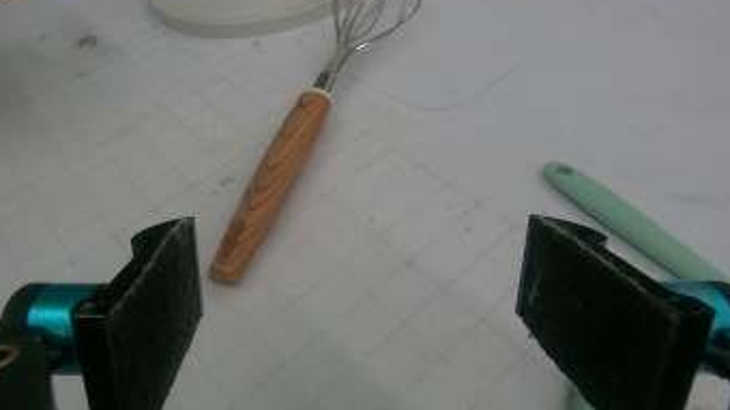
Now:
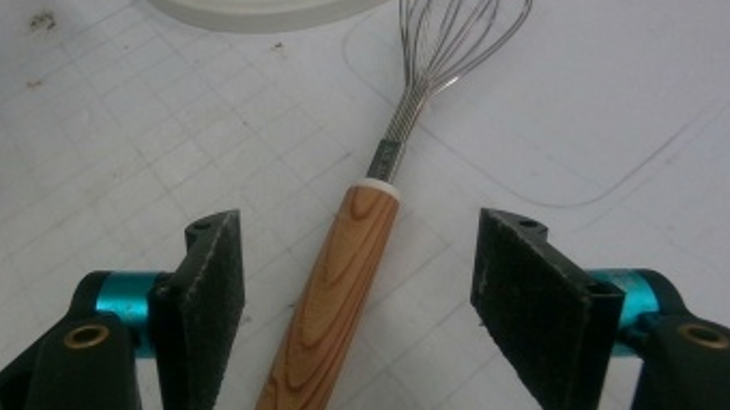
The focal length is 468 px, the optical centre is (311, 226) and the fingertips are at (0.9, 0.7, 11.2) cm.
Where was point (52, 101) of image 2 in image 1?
[95, 83]
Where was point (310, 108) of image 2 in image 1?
[277, 73]
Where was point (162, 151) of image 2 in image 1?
[174, 102]
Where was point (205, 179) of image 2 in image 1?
[204, 114]
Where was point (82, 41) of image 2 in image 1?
[117, 50]
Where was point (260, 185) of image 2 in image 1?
[243, 114]
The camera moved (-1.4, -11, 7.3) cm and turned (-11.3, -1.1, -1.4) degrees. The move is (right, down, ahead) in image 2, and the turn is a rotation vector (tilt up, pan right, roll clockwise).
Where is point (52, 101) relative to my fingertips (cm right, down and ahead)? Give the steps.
In image 1: (95, 83)
Lens distortion: small
With the camera's turn undone = (95, 83) rotated by (11.3, 1.1, 1.4) degrees = (93, -30)
Shift in y = -30 − 101 = -131 px
Pixels from centre = -30 − 226 = -256 px
Depth = (focal length × move down − pixels from centre × move ahead) ÷ shift = (468 × (-11) − (-256) × 7.3) ÷ (-131) = (-5148 − (-1868.8)) ÷ (-131) = -3279.2 ÷ (-131) = 25.0 cm
Right of the camera ≈ -14.0 cm
Down from the camera ≈ -6.7 cm
Offset = (right, down, depth) − fingertips = (-14.0, -6.7, 25.0) − (0.9, 0.7, 11.2) = (-14.9, -7.4, 13.8) cm
Between the fingers? no
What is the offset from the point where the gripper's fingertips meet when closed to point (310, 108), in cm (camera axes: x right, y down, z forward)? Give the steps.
In image 1: (277, 73)
Lens distortion: small
With the camera's turn undone = (277, 73) rotated by (11.3, 1.1, 1.4) degrees = (289, -38)
Shift in y = -38 − 108 = -146 px
Pixels from centre = -38 − 226 = -264 px
Depth = (focal length × move down − pixels from centre × move ahead) ÷ shift = (468 × (-11) − (-264) × 7.3) ÷ (-146) = (-5148 − (-1927.2)) ÷ (-146) = -3220.8 ÷ (-146) = 22.1 cm
Right of the camera = (x − centre x) × depth ÷ focal length = (310 − 311) × 22.1 ÷ 468 = 0.0 cm
Down from the camera = (y − centre y) × depth ÷ focal length = (108 − 226) × 22.1 ÷ 468 = -5.6 cm
Offset = (right, down, depth) − fingertips = (0.0, -5.6, 22.1) − (0.9, 0.7, 11.2) = (-0.9, -6.3, 10.9) cm
Between the fingers? no
